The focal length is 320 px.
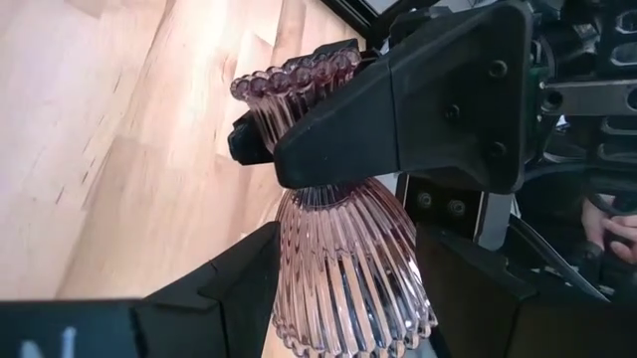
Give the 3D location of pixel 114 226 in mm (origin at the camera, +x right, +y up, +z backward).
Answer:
(-170, -37, -263)

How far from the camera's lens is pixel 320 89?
98 millimetres

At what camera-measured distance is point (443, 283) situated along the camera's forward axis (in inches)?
3.40

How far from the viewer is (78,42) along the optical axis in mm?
278

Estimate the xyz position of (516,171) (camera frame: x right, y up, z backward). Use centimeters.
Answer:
(5.6, 0.3, -9.2)

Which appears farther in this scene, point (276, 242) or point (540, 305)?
point (276, 242)

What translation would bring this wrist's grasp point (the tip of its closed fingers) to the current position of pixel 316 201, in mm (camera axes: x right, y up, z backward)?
(-12, 12, -2)

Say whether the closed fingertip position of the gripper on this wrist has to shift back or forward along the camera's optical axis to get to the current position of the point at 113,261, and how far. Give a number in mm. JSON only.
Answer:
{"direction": "forward", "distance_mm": 147}

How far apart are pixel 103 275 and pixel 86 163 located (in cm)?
9.2

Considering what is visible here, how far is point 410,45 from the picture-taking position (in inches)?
3.25

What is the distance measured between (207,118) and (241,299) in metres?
0.31

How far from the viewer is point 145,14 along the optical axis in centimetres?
32.6

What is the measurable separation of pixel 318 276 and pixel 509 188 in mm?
66

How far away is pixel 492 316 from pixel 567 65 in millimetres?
74

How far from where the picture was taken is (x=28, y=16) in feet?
0.84

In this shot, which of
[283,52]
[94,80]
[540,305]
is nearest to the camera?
[540,305]

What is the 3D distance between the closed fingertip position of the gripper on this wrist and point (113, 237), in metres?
0.24

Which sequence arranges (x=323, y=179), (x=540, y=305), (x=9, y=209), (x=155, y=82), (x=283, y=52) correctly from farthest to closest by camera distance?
(x=283, y=52), (x=155, y=82), (x=9, y=209), (x=323, y=179), (x=540, y=305)

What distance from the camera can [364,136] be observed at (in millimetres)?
80

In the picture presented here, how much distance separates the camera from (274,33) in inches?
17.72

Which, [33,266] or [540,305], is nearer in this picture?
[540,305]

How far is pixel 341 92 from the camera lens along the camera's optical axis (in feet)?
0.26

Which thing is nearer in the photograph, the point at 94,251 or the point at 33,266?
the point at 33,266

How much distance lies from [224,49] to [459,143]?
14.22 inches

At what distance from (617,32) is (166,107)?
0.33 m

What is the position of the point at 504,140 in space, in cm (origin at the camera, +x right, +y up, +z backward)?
(5.1, 1.2, -9.0)

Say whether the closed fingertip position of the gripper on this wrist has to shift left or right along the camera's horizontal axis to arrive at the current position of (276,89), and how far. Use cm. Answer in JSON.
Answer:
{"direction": "left", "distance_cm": 2.4}
